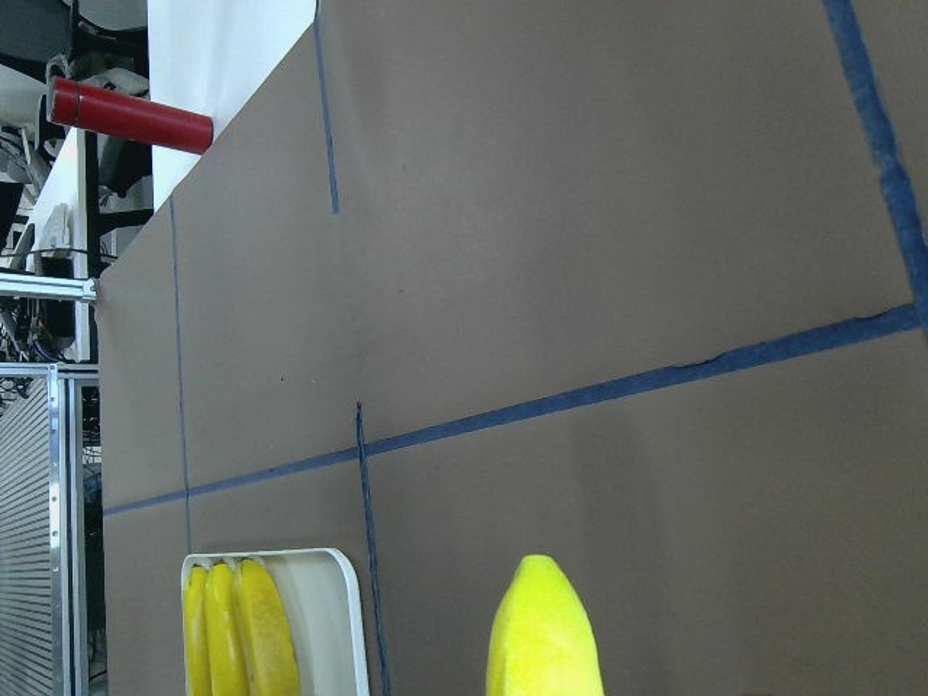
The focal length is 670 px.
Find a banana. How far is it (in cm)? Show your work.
Position in the image: (543, 644)
Endpoints: (493, 625), (589, 625)
Size in pixels = 589 − 493 = 96 px
Real size ≈ 2.3 cm
Distance = focal length × real size / size in pixels = 670 × 2.3 / 96 = 16.1 cm
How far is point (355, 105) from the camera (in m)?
0.560
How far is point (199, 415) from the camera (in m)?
0.803
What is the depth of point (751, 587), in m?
0.300
